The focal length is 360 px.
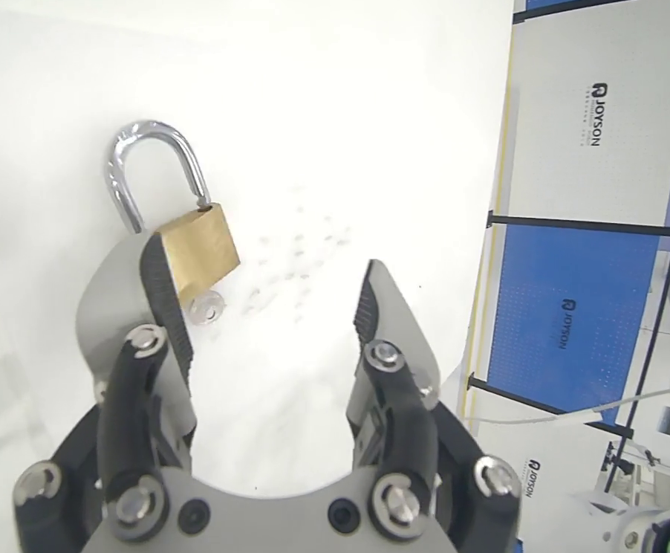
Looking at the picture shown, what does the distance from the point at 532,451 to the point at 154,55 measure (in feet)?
12.335

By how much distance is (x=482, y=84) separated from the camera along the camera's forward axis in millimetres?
446

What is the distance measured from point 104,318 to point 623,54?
3142 mm

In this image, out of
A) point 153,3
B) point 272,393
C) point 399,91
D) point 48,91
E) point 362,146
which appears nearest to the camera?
point 48,91

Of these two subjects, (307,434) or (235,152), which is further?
(307,434)

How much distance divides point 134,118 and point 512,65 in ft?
10.485

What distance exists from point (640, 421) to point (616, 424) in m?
0.147

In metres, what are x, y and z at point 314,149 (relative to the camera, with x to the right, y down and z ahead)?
(-0.013, -0.080, 0.223)

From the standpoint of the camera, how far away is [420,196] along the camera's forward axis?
36.6cm

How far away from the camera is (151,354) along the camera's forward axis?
0.233 feet

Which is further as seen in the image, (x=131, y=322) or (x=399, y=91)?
(x=399, y=91)

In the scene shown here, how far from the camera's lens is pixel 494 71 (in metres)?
0.474

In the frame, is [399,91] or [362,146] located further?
[399,91]

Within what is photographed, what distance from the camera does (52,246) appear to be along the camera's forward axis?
116 mm

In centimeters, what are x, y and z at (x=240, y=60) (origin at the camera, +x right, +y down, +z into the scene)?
(-4.6, -10.6, 16.6)

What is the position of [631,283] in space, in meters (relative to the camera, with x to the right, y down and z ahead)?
(1.914, 0.046, 2.503)

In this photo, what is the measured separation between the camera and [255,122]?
0.181m

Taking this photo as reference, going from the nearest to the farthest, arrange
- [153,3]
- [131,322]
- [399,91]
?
[131,322] → [153,3] → [399,91]

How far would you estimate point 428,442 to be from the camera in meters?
0.078

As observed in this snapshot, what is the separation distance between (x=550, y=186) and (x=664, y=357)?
1333 mm

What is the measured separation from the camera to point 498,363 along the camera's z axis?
10.316ft

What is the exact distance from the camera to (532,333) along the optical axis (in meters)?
2.924

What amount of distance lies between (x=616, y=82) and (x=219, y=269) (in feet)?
9.995
